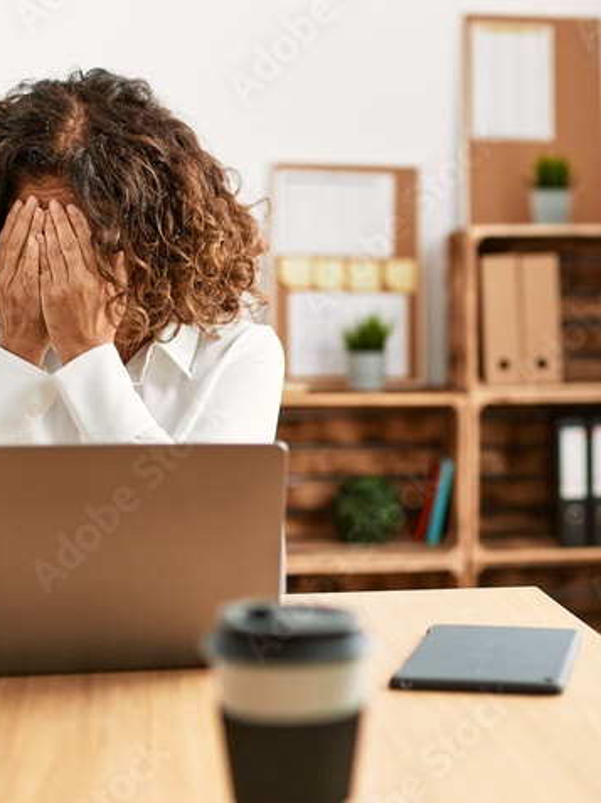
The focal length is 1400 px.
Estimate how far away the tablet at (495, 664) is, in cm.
147.0
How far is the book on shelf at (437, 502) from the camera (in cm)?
393.9
